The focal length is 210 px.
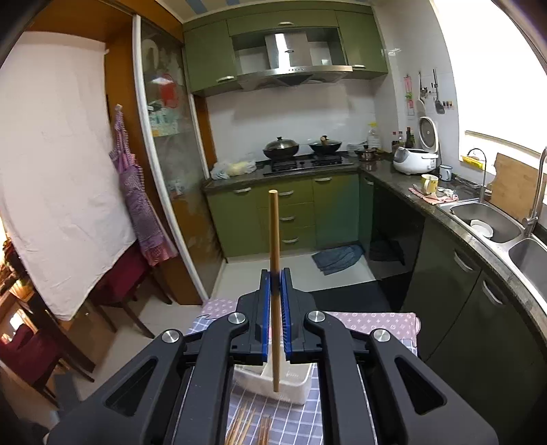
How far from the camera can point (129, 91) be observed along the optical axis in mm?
834

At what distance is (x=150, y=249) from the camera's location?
4.001 ft

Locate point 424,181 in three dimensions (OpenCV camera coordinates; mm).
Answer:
(764, -219, 836)

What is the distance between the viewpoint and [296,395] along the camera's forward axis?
10.19 inches

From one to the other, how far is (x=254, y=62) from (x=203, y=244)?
1777 mm

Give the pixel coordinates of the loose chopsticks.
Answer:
(246, 428)

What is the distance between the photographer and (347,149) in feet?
6.44

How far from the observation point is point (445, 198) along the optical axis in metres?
0.77

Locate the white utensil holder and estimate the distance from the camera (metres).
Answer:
(294,387), 0.230 metres

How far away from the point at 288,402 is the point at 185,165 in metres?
1.52

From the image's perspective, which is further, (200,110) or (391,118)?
(200,110)

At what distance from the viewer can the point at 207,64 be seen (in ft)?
4.33

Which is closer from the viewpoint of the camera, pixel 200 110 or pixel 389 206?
pixel 389 206

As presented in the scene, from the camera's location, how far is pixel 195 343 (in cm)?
6.9

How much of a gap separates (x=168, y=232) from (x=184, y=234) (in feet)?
0.37

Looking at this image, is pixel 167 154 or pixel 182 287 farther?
pixel 182 287

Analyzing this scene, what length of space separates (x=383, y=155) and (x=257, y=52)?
5.243 feet

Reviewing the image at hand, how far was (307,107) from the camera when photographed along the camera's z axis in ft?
5.96

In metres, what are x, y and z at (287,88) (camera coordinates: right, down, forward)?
(0.154, -1.329, 1.734)
